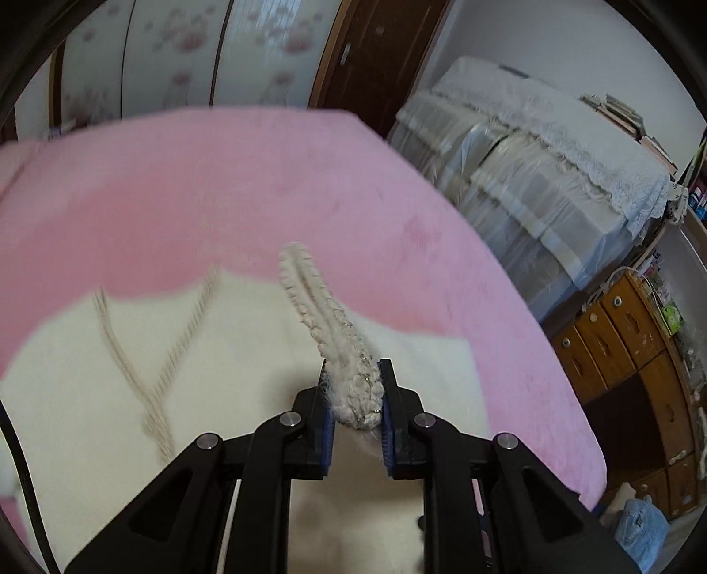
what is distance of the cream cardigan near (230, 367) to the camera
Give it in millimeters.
268 millimeters
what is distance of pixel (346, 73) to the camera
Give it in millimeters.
1835 millimeters
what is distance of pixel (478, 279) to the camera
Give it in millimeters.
503 millimeters
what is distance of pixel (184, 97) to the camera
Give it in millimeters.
1147 millimeters
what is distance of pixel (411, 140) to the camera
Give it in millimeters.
1463 millimeters
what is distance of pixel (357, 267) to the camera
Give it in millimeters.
430 millimeters
